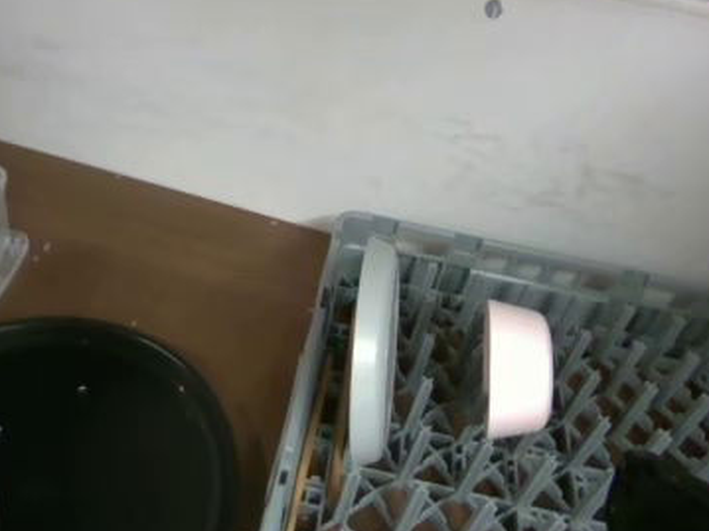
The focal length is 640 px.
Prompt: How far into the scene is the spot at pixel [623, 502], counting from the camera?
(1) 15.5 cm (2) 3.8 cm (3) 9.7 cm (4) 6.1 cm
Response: 3

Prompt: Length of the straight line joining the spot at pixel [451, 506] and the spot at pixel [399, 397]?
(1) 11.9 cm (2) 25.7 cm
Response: 1

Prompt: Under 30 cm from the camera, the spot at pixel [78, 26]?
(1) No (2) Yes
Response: 1

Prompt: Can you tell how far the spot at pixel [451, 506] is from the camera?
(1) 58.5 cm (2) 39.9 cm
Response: 1

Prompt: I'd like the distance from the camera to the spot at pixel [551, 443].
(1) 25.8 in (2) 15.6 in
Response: 1

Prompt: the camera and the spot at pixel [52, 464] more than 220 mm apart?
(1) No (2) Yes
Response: 2

